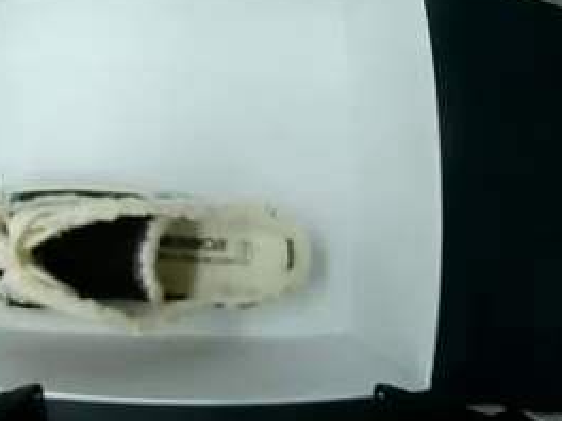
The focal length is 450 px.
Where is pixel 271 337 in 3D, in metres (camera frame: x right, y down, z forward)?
(-0.006, 0.098, 0.341)

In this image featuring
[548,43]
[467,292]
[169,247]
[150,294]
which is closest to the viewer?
[150,294]

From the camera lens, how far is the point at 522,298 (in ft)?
1.268

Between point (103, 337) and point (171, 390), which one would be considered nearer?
point (171, 390)

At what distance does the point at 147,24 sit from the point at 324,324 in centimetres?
28.4

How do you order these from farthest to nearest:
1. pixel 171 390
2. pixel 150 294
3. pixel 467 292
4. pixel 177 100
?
pixel 467 292
pixel 177 100
pixel 150 294
pixel 171 390

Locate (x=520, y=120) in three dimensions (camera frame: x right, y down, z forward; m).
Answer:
(0.241, -0.091, 0.397)

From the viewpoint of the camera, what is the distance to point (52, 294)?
236mm

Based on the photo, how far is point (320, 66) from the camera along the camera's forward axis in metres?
0.362

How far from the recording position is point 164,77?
0.339 metres

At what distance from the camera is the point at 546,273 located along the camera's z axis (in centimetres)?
39.3

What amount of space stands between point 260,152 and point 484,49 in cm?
25.2

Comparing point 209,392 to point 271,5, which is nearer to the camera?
point 209,392

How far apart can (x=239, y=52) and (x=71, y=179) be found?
16.9 cm

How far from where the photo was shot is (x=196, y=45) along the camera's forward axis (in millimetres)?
345

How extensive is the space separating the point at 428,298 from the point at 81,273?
202mm

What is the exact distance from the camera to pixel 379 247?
0.979 feet

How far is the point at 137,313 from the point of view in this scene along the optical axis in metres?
0.241

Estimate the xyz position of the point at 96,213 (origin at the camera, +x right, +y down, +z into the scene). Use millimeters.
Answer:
(-103, 1, 238)

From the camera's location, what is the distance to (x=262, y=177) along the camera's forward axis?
34.9cm

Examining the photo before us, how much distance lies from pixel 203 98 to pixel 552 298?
0.384 m

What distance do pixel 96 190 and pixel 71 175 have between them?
25 millimetres

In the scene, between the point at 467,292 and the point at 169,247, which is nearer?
the point at 169,247
